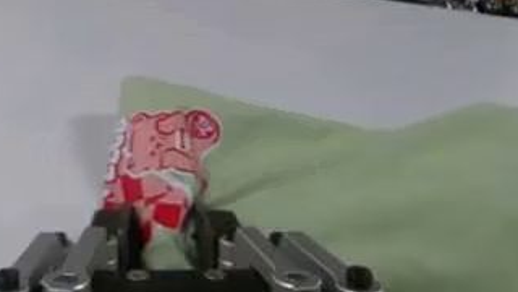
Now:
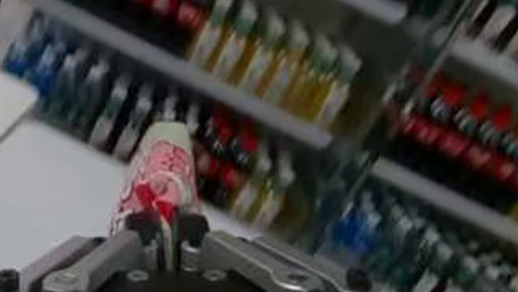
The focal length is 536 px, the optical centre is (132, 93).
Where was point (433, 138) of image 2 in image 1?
out of view
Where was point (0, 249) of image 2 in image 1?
out of view
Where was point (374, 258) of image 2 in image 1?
hidden
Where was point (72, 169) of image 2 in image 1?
out of view
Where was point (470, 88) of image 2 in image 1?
out of view
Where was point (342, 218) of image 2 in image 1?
out of view
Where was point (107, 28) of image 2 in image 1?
out of view
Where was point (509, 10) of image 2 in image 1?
out of view
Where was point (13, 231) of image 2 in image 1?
out of view
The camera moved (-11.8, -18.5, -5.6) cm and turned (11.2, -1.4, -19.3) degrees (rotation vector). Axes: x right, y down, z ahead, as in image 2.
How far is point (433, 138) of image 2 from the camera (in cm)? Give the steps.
Same point in image 1: out of view, so can't triangulate
Estimated depth ≈ 137.2 cm
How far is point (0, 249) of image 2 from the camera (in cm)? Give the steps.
Same point in image 1: out of view, so can't triangulate
Estimated depth ≈ 41.7 cm
